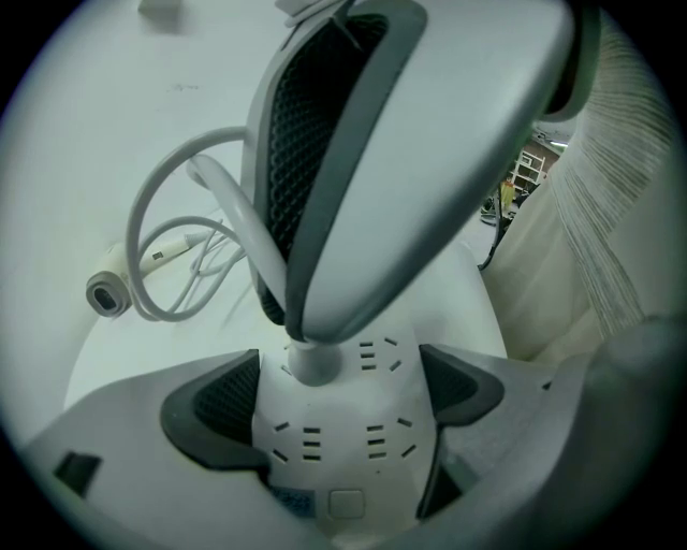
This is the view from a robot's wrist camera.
Let me check the distance from the spot at pixel <479, 281> to the plug seen at <311, 363>. Report lengths in cm.

Roughly 18.6 centimeters

Give the depth of the spot at pixel <364, 414> relative to the camera. Report lengths in cm.

Roughly 6.4 centimeters

Measure how far the spot at pixel <386, 389> and the spot at pixel <344, 351> are from each other. Report lengths in cm.

Roughly 3.0 centimeters

hey which is further back, the spot at pixel <434, 330> or the plug seen at <311, 363>

The spot at pixel <434, 330>

